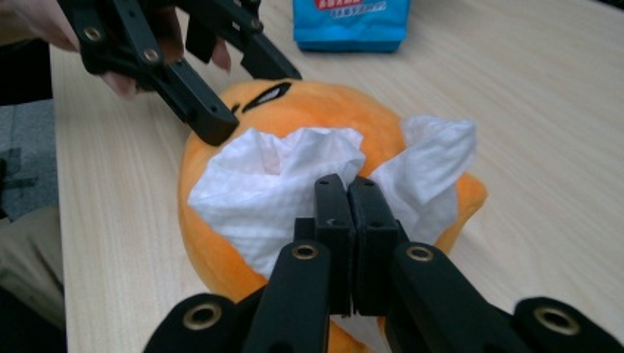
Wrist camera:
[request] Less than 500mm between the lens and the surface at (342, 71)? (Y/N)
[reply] Y.
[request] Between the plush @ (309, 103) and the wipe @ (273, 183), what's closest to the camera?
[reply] The wipe is nearer the lens.
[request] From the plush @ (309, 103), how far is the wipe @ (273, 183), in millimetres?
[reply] My estimate is 55mm.
